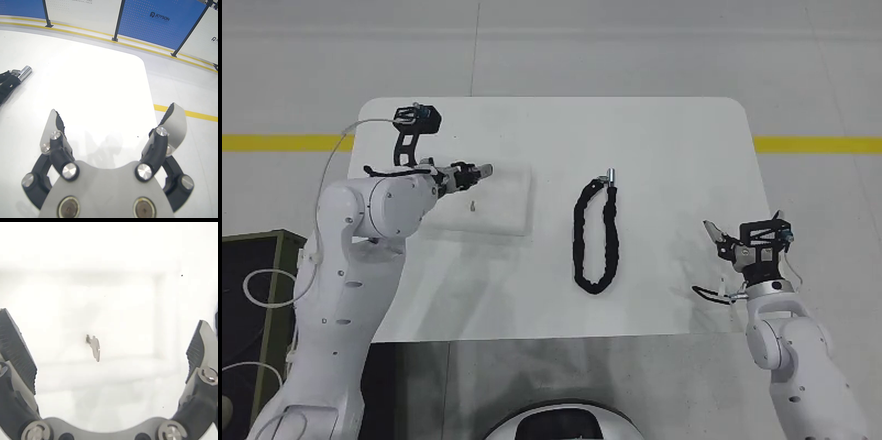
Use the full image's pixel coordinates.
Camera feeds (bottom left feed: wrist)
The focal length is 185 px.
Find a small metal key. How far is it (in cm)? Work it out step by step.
Position in the image: (95, 348)
Opposite edges: (88, 334), (100, 356)
Size in the image = sqrt((100 - 88)**2 + (356 - 334)**2) = 25 px
Physical size ~ 3.3 cm
Depth = focal length * physical size / size in the image = 185 * 3.3 / 25 = 24.4 cm
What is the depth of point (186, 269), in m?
0.302
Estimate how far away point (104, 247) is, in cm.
26.7
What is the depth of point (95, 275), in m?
0.250
